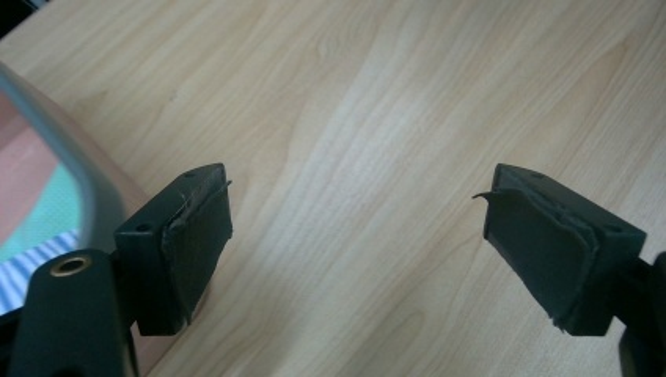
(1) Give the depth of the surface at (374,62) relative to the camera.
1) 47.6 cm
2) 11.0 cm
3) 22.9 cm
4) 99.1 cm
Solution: 3
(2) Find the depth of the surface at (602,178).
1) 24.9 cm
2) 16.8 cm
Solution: 2
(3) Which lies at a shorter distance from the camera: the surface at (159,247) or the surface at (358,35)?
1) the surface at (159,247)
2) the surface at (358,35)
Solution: 1
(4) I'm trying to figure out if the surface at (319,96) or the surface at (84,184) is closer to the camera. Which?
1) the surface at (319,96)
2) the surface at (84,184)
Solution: 2
